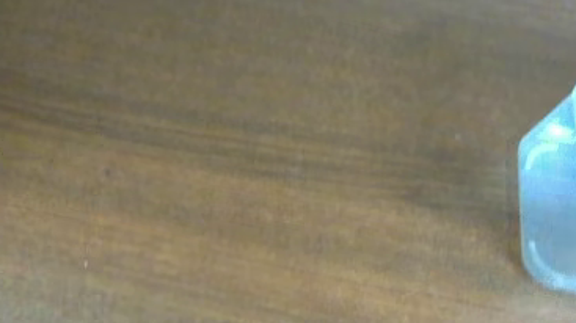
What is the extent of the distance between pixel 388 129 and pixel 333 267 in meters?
0.11

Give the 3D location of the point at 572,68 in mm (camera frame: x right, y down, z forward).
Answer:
(215, -70, 436)

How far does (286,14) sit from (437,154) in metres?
0.16

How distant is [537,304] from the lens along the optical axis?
0.35 metres

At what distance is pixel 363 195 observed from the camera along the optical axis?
0.36 m

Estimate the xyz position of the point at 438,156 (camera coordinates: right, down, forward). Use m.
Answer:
(0.104, -0.003, 0.384)

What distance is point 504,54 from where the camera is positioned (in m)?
0.43

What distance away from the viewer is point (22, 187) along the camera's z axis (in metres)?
0.32

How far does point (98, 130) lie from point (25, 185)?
2.48 inches

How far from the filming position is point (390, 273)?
339 millimetres

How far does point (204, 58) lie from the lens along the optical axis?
39.0 cm

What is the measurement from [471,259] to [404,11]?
205 mm

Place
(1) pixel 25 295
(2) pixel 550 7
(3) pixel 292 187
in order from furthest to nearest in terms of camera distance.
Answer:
1. (2) pixel 550 7
2. (3) pixel 292 187
3. (1) pixel 25 295

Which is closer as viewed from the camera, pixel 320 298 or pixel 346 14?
pixel 320 298

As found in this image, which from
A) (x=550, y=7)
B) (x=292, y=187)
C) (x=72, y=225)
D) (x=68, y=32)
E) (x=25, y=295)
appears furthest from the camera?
(x=550, y=7)

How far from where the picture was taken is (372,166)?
1.217 ft

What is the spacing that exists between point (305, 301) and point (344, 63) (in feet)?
0.61

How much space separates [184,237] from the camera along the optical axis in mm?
327

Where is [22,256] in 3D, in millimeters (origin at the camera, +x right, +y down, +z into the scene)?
(-171, 61, 303)

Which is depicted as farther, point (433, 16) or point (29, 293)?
point (433, 16)

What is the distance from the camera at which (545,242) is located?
0.34 metres

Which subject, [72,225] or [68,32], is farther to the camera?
[68,32]

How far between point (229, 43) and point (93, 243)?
18.6 cm
